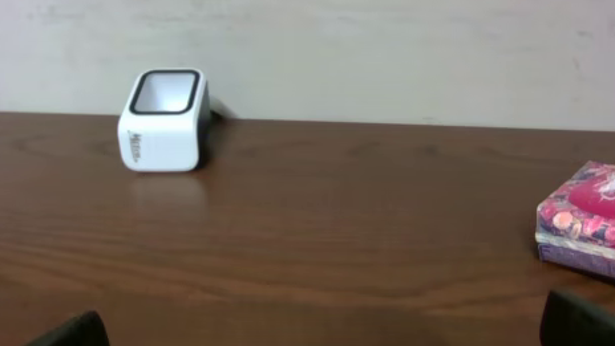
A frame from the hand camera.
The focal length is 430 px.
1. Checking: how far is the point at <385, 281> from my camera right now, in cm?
34.3 centimeters
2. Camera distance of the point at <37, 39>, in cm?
60.7 centimeters
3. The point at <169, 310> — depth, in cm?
31.8 centimeters
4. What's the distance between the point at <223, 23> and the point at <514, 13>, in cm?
36.7 centimeters
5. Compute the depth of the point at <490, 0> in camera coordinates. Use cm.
52.4 centimeters
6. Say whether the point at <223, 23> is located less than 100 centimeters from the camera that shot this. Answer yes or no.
Yes
